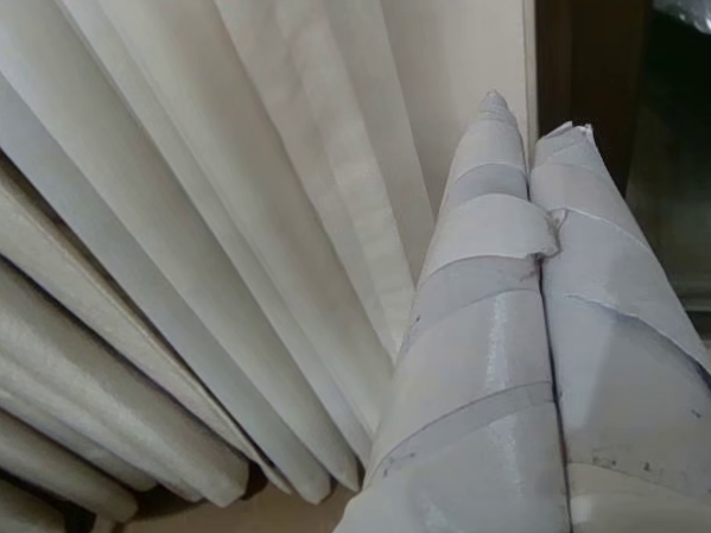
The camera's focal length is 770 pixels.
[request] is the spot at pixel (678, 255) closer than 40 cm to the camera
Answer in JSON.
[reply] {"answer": false}
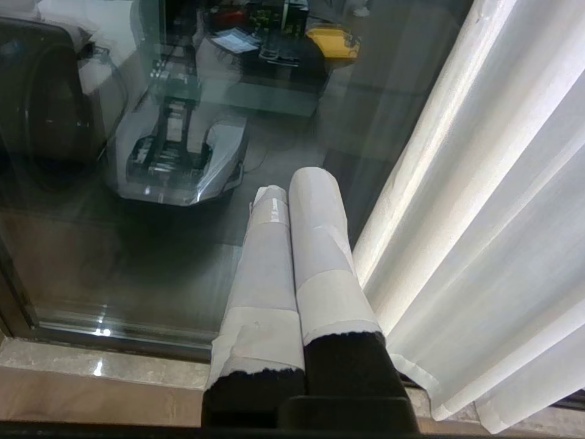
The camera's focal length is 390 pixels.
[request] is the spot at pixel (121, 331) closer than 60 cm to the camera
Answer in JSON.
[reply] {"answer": false}
